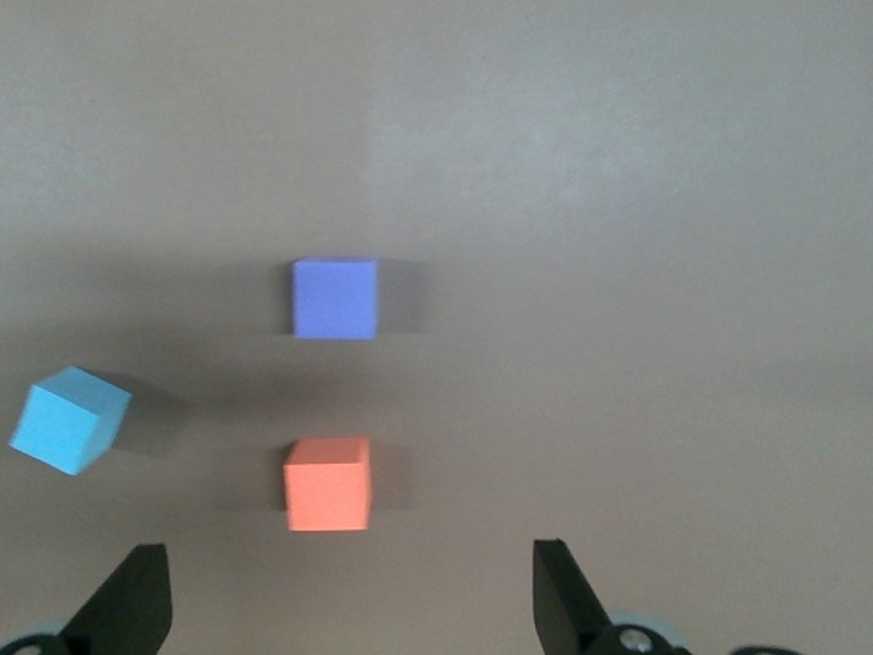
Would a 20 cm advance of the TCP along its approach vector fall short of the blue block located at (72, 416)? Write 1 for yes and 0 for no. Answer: 1
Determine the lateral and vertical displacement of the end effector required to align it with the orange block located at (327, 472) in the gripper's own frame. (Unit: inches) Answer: left 1.6 in and down 3.9 in
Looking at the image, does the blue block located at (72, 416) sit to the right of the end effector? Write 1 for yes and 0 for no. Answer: 0
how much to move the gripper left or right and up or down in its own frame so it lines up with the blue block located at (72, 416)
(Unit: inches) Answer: left 9.8 in and down 2.0 in
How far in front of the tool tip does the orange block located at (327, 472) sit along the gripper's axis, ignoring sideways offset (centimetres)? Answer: 33.8 cm
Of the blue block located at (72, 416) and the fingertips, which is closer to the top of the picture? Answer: the blue block located at (72, 416)
